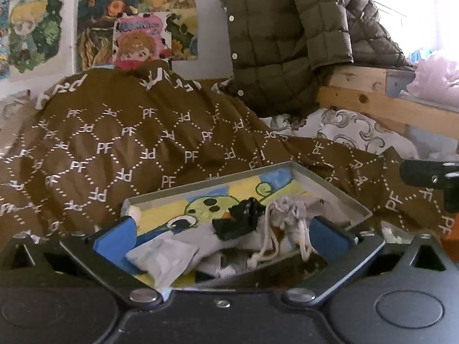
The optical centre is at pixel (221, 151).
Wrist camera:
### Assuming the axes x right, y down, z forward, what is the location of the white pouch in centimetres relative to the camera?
(-7.4, 12.9, 30.5)

